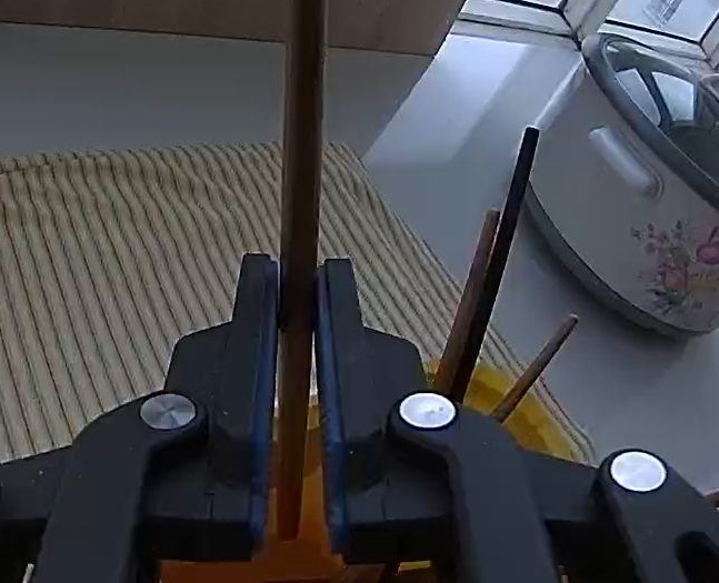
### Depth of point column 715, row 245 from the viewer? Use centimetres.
46.6 cm

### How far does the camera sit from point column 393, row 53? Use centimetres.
68.6 cm

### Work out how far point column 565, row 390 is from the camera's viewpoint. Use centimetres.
47.1 cm

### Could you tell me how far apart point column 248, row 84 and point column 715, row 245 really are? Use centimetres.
38.8 cm

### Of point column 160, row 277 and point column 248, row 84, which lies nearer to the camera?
point column 160, row 277

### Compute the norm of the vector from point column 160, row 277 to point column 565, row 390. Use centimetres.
28.6 cm

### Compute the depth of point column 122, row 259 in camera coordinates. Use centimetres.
35.6 cm

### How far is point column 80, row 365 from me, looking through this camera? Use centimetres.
30.7 cm

